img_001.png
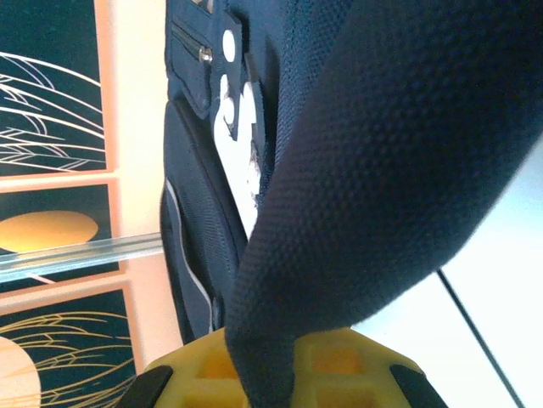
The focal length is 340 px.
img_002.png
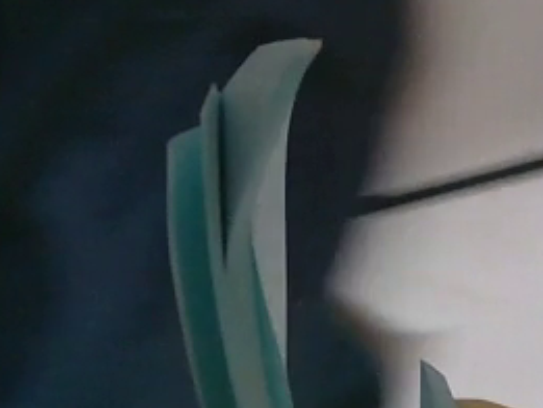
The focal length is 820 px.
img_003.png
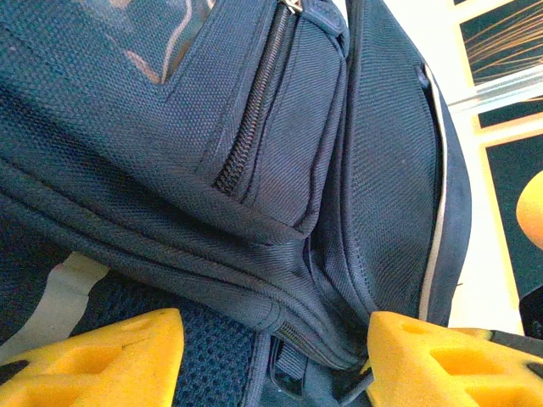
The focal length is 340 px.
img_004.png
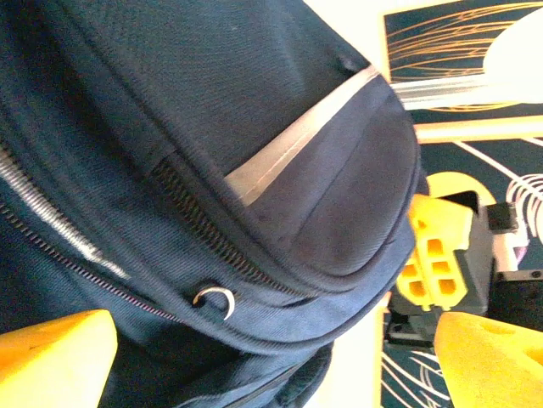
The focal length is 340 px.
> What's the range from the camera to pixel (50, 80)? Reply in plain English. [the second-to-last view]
Close to 7.3 cm.
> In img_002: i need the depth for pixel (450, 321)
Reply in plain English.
That's 18.0 cm.
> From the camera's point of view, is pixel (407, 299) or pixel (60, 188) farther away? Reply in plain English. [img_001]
Pixel (60, 188), by depth.
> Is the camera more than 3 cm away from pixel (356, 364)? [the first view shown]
yes
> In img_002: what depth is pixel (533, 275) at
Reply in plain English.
Estimated at 17.2 cm.
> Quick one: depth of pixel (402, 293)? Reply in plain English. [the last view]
It's roughly 21.2 cm from the lens.
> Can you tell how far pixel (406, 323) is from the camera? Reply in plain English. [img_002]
Looks like 18.4 cm.
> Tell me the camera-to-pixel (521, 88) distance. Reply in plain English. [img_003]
The depth is 65.4 cm.
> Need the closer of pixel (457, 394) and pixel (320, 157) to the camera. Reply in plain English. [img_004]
It looks like pixel (457, 394) is nearer.
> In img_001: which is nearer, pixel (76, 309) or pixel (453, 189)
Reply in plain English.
The nearer one is pixel (453, 189).
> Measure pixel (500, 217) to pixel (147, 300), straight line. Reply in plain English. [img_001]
~75.0 cm
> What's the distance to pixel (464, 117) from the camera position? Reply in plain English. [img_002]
It's roughly 17.6 cm from the lens.
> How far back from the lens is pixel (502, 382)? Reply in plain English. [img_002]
Close to 17.7 cm.
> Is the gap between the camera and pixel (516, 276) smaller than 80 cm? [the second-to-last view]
yes
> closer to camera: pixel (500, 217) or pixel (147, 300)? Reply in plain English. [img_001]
I'd say pixel (500, 217).
